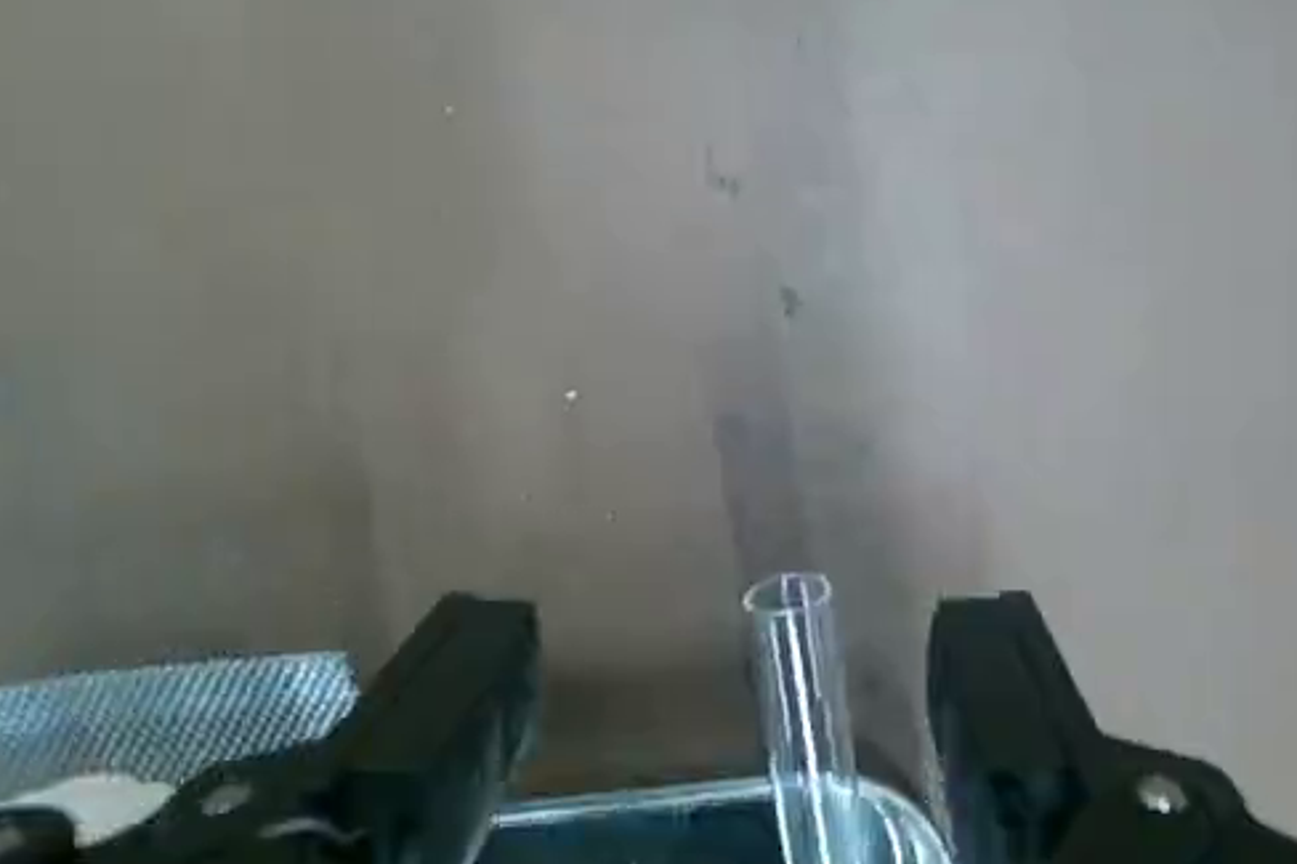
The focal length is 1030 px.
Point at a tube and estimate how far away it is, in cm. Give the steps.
Location: (801, 665)
Opposite edges: (768, 759), (850, 748)
Span in pixels = sqrt((850 - 768)^2 + (759 - 748)^2) = 83 px
Actual span: about 2.0 cm
Distance from the camera = focal length * actual span / span in pixels = 1030 * 2.0 / 83 = 24.8 cm
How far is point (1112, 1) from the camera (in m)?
0.26
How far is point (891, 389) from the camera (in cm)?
25.1
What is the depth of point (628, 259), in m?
0.25
